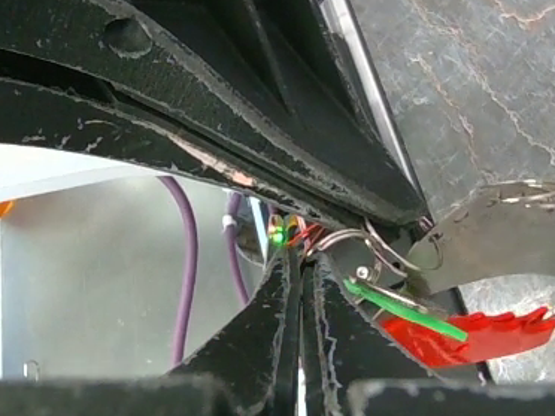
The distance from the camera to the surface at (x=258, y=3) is 17 centimetres.
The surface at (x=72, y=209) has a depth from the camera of 65 centimetres.
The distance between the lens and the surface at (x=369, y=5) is 47 centimetres.
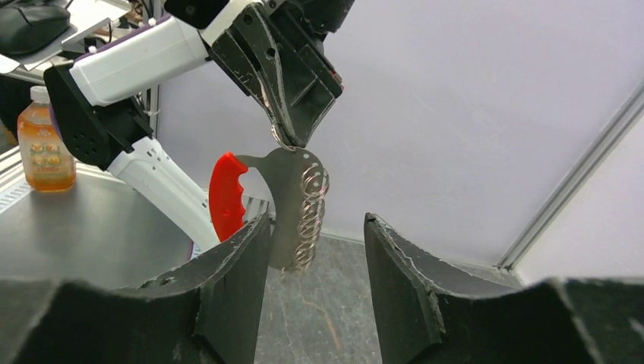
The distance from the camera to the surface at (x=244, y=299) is 10 centimetres.
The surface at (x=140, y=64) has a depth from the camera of 37 centimetres.
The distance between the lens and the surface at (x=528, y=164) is 80 centimetres.
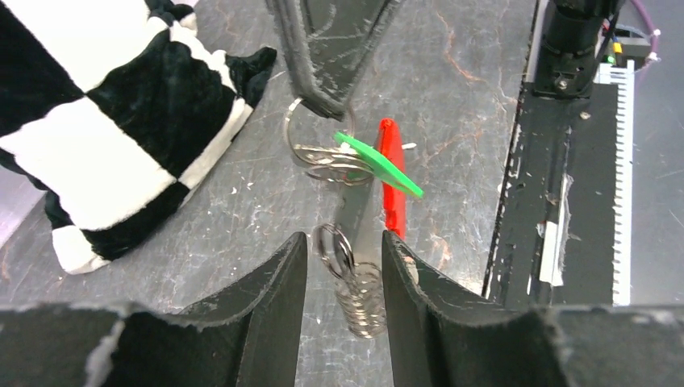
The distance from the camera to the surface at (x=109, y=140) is 41 centimetres.
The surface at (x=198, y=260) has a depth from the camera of 46 centimetres.
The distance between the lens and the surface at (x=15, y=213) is 57 centimetres.
